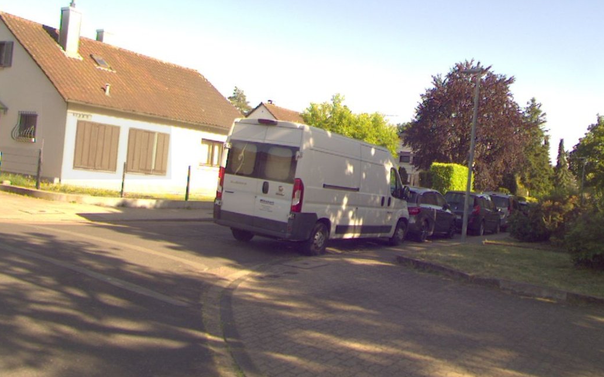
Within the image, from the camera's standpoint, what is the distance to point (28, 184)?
19359mm

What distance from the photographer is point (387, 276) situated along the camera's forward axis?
30.2 ft

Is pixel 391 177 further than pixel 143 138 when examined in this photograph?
No

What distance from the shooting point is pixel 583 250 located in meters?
10.1

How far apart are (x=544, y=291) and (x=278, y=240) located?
4.96 m

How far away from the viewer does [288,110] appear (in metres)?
51.7

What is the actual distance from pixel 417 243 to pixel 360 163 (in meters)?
5.09

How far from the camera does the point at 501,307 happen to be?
7.64m

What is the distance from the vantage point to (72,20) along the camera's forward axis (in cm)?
2335

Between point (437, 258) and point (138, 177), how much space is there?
1573 centimetres

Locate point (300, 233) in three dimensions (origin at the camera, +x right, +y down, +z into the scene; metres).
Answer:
(-0.01, 0.80, 10.77)

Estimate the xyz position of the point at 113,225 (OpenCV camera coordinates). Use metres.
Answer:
(-4.22, 0.80, 13.42)

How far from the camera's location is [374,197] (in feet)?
43.2

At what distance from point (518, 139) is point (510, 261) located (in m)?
40.6

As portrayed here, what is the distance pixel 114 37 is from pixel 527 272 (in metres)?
23.9

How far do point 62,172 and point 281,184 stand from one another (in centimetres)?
1264

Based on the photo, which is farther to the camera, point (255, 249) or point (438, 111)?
point (438, 111)

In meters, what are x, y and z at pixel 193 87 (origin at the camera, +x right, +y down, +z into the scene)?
(-5.30, -4.81, 28.94)

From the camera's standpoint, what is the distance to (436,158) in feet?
162

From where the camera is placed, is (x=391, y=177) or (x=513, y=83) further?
(x=513, y=83)

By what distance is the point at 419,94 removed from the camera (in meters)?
52.1

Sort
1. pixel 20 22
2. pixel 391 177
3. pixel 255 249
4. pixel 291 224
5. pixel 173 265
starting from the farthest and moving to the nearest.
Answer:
pixel 20 22
pixel 391 177
pixel 255 249
pixel 291 224
pixel 173 265

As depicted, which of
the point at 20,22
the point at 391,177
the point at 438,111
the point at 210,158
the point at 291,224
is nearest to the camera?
the point at 291,224
